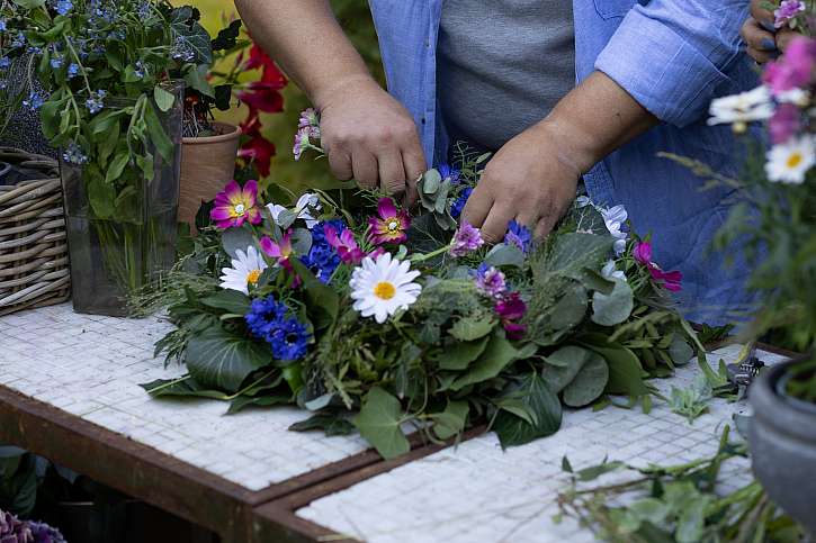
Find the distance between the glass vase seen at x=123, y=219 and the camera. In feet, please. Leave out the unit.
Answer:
6
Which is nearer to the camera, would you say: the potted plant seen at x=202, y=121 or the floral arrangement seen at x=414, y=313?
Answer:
floral arrangement
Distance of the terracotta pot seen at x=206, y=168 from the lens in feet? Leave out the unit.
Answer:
6
